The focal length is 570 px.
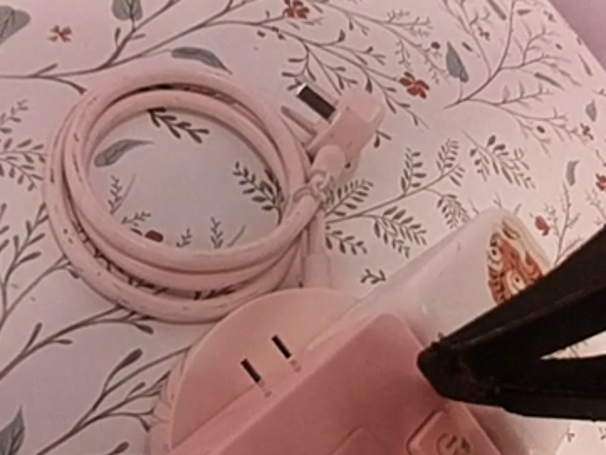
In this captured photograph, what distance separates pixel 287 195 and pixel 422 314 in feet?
0.346

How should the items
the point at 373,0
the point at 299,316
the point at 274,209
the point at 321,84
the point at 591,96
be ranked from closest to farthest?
the point at 299,316 < the point at 274,209 < the point at 321,84 < the point at 373,0 < the point at 591,96

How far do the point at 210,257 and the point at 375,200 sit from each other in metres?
0.092

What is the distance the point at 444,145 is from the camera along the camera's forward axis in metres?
0.290

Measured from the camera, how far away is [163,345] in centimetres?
18.0

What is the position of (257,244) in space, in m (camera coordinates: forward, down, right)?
(0.193, 0.006, -0.015)

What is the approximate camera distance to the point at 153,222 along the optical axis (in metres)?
0.200

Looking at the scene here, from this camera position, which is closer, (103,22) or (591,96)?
(103,22)

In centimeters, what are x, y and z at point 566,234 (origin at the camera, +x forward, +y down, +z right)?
(30.9, 0.2, 15.3)

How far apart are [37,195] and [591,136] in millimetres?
364

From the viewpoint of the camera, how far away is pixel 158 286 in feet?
0.606

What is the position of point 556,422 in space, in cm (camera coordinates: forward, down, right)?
(12.3, 4.6, 6.1)

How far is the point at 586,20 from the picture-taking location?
1.641ft

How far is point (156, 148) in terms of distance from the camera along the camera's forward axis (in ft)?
0.699

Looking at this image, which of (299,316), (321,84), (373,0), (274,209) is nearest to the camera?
(299,316)

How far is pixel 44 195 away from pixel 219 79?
8.3 cm

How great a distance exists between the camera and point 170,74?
0.219 meters

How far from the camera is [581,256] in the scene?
80mm

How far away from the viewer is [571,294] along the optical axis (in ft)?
0.256

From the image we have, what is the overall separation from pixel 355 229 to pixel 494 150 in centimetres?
12.1

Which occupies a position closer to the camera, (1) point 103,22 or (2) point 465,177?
(1) point 103,22
